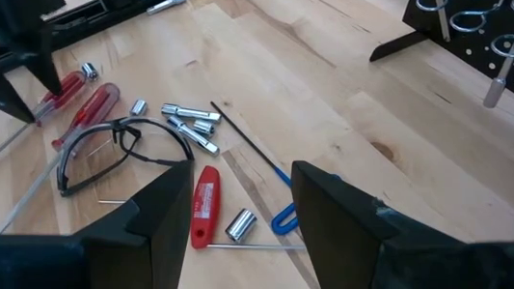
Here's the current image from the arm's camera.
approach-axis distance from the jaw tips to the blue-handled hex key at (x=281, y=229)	12.0 cm
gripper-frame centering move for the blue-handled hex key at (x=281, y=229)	Right 4.6 cm, down 12.9 cm
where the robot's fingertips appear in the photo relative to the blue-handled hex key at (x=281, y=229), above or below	Above
